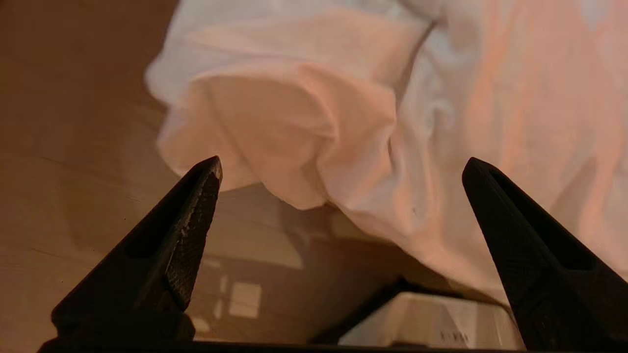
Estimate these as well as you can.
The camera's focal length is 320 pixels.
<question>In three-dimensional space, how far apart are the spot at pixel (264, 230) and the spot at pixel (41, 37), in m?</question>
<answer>Estimated: 0.701 meters.</answer>
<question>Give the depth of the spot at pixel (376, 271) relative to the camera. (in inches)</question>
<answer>It's 33.9 inches away.</answer>
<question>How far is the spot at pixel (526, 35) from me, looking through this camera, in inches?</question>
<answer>It's roughly 10.5 inches from the lens.</answer>
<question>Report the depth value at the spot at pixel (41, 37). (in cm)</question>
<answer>75.3 centimeters.</answer>
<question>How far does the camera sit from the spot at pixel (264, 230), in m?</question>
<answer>Around 0.804 meters.</answer>
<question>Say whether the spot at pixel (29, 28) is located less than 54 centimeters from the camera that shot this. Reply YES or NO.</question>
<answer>NO</answer>
